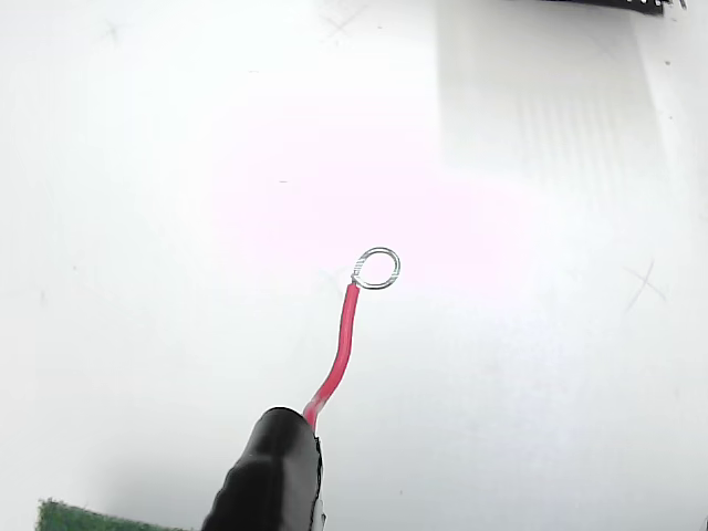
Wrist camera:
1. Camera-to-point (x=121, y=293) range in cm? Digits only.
25.9
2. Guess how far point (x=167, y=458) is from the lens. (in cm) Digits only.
23.3
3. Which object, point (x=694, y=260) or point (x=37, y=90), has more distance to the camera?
point (x=37, y=90)
